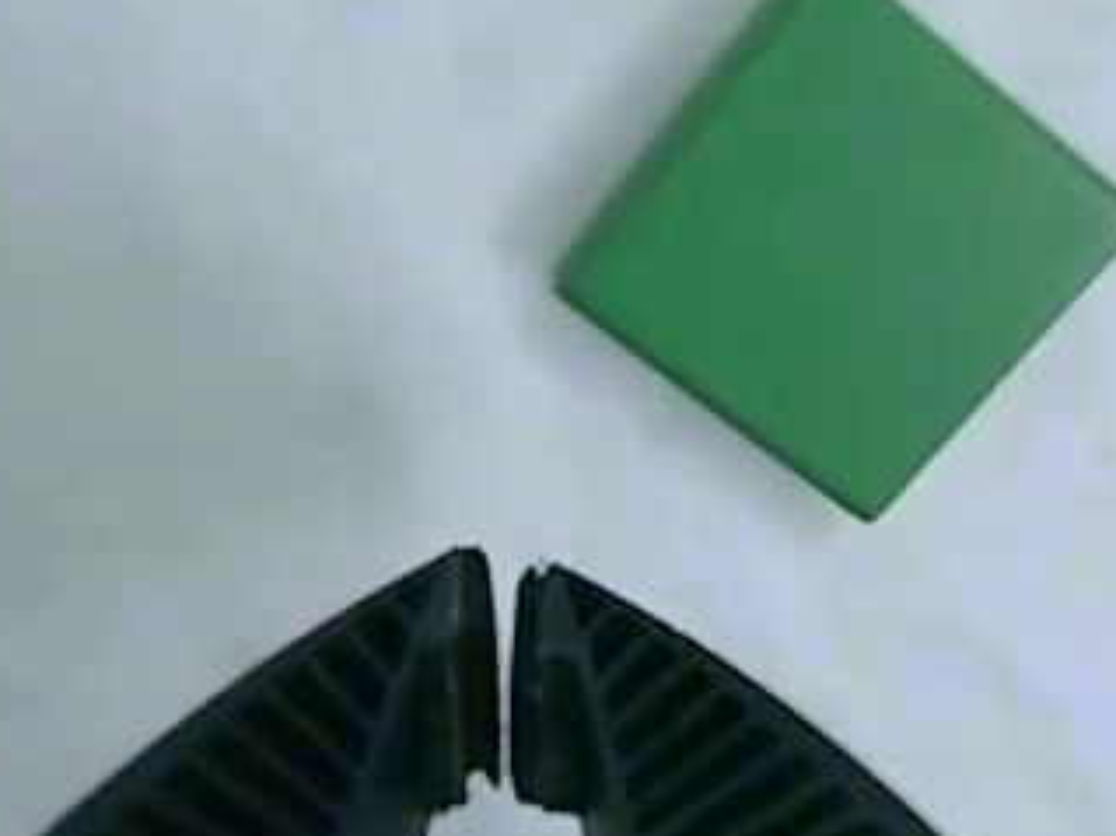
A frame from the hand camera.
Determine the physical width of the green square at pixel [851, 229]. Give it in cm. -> 3.7
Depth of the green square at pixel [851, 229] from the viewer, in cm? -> 13.5
